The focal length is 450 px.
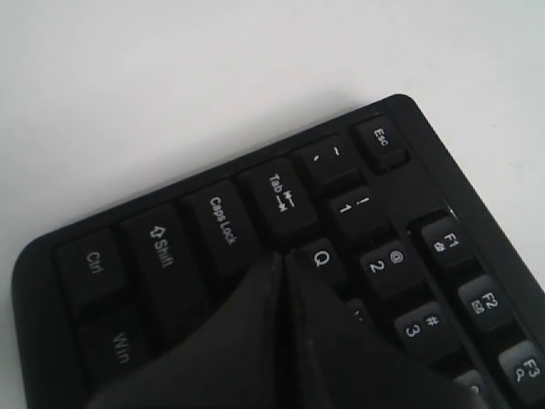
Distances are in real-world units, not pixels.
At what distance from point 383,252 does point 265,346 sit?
0.226 ft

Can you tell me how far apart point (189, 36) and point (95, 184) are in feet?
0.233

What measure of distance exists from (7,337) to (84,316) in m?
0.031

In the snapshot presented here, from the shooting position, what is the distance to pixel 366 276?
0.424ft

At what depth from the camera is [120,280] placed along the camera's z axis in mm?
128

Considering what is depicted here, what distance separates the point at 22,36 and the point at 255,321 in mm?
161

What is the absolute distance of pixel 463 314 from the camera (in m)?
0.126

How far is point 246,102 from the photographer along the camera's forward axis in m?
0.171

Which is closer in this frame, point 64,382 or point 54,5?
point 64,382

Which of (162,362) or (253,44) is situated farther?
(253,44)

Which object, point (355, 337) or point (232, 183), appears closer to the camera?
point (355, 337)

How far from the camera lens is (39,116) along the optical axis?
0.165m

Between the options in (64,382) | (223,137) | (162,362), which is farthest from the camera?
(223,137)

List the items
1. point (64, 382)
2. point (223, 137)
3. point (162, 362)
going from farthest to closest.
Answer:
point (223, 137), point (64, 382), point (162, 362)

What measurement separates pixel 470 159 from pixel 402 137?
0.040 m

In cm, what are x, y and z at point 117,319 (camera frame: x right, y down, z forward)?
(-4.2, 3.1, 12.5)

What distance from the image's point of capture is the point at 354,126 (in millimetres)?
147

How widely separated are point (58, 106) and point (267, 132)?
0.078 meters

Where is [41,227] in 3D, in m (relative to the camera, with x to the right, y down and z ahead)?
(-0.076, 0.008, 0.150)

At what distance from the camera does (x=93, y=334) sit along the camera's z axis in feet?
0.408

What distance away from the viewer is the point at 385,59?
7.17 inches

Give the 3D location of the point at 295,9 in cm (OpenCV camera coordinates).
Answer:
(1.0, -8.3, 18.9)

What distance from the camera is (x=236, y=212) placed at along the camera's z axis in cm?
13.5
